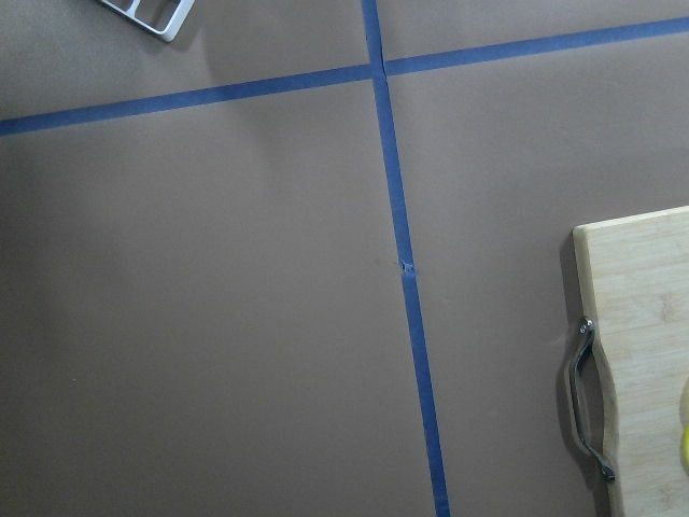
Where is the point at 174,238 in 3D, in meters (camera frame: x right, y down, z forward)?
(-0.114, -0.015, 0.336)

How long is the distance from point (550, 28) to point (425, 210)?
14.7cm

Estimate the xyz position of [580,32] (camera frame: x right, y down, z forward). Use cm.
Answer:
(15.8, -15.4, 33.5)

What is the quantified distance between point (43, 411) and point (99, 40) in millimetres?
251

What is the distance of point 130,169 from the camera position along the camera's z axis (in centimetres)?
33.1

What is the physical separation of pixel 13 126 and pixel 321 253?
0.218 metres

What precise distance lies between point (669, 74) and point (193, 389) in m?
0.389

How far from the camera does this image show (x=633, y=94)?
339mm

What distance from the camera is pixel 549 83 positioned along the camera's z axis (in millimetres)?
337

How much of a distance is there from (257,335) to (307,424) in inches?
2.81

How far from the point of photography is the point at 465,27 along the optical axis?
333 mm

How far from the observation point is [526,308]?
0.348 meters

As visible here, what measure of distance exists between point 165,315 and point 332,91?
0.188m

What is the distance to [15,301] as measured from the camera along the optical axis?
334 mm

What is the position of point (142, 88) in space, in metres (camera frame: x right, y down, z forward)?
(-0.133, -0.113, 0.328)

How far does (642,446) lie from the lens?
343 mm

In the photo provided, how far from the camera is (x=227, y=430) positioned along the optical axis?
34.6 centimetres

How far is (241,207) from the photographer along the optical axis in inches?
13.23
